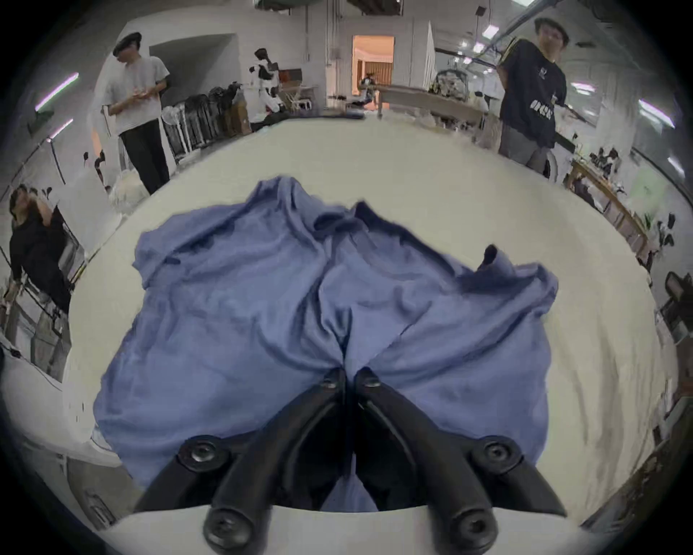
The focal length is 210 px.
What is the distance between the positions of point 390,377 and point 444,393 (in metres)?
0.04

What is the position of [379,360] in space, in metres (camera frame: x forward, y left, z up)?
(0.128, -0.022, -0.054)

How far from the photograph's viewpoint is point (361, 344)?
0.13 m

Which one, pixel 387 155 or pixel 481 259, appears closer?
pixel 481 259

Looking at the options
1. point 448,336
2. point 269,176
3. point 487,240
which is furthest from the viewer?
point 269,176

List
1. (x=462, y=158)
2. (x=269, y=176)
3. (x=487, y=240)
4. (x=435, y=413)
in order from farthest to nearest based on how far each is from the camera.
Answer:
(x=462, y=158)
(x=269, y=176)
(x=487, y=240)
(x=435, y=413)

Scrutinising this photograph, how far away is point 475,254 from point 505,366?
15.2cm

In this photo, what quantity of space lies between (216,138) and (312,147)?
464.4 centimetres

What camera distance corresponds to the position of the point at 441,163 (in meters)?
0.45

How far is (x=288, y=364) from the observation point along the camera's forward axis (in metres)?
0.13

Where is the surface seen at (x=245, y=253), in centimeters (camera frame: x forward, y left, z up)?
(18.2, 9.7, 2.4)

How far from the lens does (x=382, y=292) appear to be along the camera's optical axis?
0.15 m

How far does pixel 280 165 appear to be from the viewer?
385 mm

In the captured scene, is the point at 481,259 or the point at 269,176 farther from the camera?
the point at 269,176

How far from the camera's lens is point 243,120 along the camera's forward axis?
3023mm

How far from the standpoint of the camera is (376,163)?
15.48 inches

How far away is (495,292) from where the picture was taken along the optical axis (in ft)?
0.52

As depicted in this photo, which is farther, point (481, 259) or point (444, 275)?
point (481, 259)

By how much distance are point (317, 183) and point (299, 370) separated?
30.0 centimetres

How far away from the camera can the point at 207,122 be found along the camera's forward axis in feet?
8.89

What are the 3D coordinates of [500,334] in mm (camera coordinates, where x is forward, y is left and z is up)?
(143, -133, -49)

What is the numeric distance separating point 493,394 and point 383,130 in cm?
88.3

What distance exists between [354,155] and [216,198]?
1.021 feet
